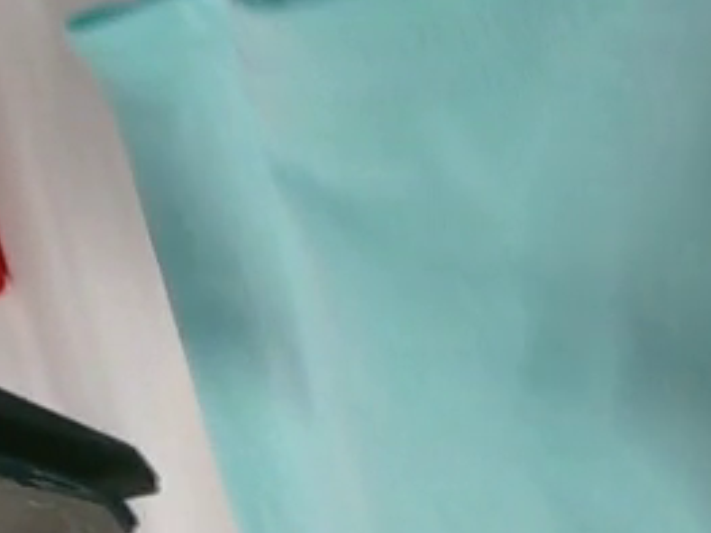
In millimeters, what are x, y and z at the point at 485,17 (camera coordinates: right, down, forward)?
(20, -39, 168)

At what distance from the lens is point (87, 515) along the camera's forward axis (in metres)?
0.264

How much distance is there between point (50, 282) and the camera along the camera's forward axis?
0.498 m

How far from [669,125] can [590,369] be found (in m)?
0.047

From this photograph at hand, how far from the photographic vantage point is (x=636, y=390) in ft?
0.562

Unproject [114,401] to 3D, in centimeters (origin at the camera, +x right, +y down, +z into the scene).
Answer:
(-10.9, 5.9, 46.7)

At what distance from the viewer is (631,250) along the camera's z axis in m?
0.163

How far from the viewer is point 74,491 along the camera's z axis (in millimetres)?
264

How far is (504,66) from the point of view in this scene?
169 mm

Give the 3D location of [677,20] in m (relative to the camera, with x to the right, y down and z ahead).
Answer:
(0.042, -0.033, 0.142)

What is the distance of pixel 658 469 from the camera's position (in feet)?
0.568

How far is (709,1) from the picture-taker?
0.451ft

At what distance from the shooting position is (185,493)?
0.430 m

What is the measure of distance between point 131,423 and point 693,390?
33.4 centimetres
